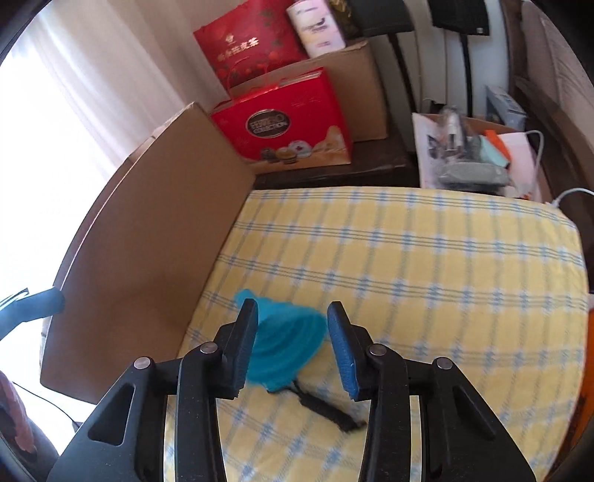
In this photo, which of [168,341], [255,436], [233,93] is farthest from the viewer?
[233,93]

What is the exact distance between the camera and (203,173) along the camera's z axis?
0.758 ft

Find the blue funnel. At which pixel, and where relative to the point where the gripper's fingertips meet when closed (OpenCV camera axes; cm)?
(276,341), offset (-1.1, 2.8, 1.5)

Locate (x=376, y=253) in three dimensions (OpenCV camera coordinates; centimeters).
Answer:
(7.2, 0.6, 18.5)

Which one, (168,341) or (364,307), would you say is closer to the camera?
(364,307)

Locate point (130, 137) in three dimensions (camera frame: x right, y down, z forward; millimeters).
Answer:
(-324, -220, 338)

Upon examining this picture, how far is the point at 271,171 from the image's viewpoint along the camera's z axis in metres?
0.618

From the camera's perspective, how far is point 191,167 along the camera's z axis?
21.5 centimetres

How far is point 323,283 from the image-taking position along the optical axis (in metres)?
0.191

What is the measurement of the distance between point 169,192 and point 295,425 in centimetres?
23.1

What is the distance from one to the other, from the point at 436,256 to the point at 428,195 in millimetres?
68

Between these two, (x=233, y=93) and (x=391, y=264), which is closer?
(x=391, y=264)

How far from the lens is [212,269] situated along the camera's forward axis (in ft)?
0.829

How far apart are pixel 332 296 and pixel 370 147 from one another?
49.5 centimetres

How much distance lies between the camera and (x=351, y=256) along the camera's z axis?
0.636 feet

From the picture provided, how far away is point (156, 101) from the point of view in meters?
0.337

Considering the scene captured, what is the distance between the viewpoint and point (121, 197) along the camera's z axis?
0.152 meters

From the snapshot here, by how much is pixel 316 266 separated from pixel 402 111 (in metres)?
0.747
